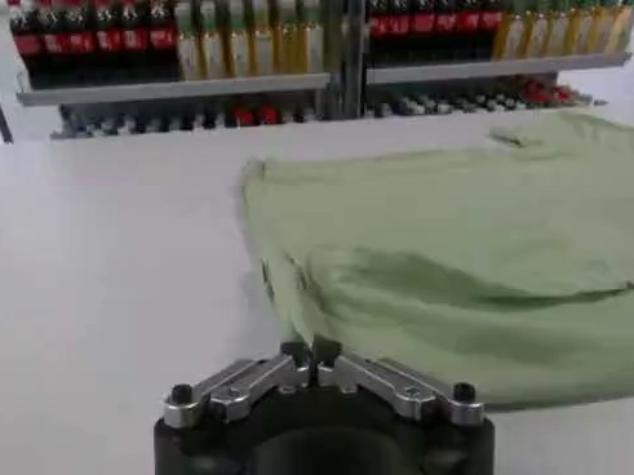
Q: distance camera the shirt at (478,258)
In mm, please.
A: 334 millimeters
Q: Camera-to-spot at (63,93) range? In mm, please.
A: 1133 millimeters
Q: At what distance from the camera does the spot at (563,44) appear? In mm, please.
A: 1417 millimeters
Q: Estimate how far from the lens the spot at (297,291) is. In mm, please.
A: 284 millimeters
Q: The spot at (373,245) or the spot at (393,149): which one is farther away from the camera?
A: The spot at (393,149)
